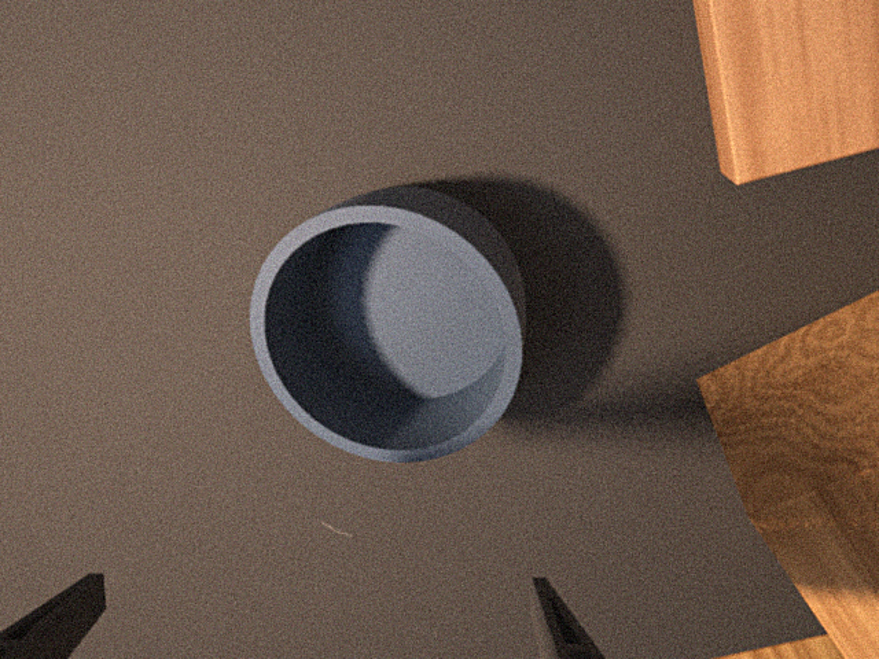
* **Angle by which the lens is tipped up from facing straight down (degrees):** 26°
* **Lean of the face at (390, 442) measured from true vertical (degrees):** 1°
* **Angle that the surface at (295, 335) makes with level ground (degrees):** 88°
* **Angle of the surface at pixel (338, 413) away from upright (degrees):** 1°
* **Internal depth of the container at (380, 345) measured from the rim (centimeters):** 3 centimetres
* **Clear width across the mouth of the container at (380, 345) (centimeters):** 6 centimetres
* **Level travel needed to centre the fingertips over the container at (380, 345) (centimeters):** 3 centimetres
